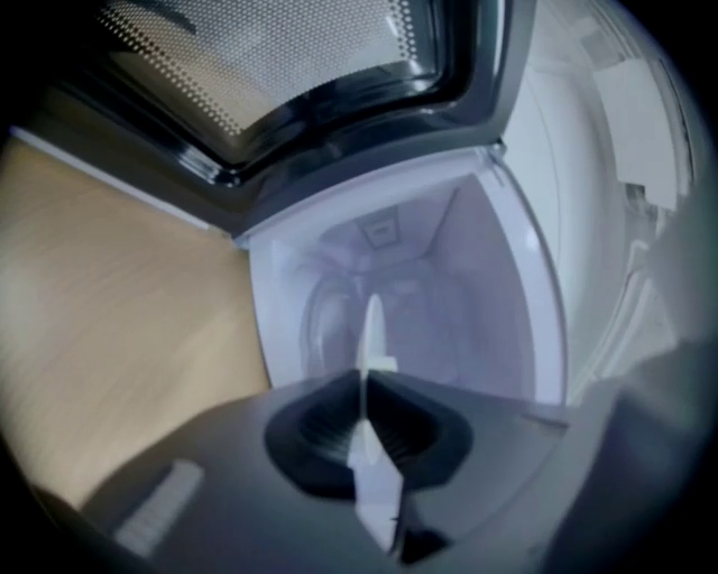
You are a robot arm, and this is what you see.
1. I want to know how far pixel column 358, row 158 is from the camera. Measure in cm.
Roughly 9.2 centimeters.
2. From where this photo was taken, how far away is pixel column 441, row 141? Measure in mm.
About 84 millimeters from the camera.
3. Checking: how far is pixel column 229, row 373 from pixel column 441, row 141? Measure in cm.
Around 22.8 centimeters.
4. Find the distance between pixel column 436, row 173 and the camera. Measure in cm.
Approximately 10.2 centimeters.
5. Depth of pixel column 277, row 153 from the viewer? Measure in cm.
8.0 centimeters.
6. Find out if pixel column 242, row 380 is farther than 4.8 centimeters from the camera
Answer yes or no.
yes
